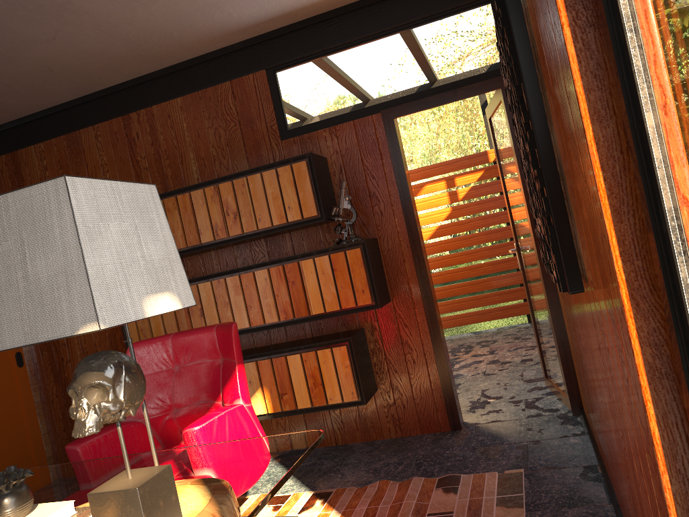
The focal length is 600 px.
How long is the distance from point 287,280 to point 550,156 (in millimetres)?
2093

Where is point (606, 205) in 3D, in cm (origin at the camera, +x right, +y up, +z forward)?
(45, 9, 102)

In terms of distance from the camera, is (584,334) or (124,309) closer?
(124,309)

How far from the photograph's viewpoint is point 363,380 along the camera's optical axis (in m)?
3.39

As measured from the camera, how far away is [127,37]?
330 centimetres

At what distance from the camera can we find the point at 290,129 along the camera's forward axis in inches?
145

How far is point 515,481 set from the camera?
2.63 m

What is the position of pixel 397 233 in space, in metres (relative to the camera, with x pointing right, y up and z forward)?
(0.31, 0.15, 3.53)

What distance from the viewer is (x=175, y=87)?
386cm

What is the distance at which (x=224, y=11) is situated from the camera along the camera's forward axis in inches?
128

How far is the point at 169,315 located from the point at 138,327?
0.77 ft

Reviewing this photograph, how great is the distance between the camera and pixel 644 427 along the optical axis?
1.08 meters

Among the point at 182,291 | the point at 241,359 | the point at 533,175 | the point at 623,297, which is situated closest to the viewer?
the point at 623,297

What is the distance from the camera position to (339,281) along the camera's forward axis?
10.9 ft

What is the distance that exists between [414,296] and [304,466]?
1172 mm

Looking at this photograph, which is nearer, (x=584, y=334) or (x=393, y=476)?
(x=584, y=334)

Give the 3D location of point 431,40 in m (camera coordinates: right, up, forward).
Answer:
(0.50, 1.25, 3.43)

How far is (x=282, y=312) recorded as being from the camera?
341 centimetres

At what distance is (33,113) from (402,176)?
2.64m

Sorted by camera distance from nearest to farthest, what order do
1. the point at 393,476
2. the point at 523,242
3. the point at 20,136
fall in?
the point at 393,476 < the point at 523,242 < the point at 20,136

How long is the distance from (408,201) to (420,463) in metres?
1.45

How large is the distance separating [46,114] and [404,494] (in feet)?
11.2
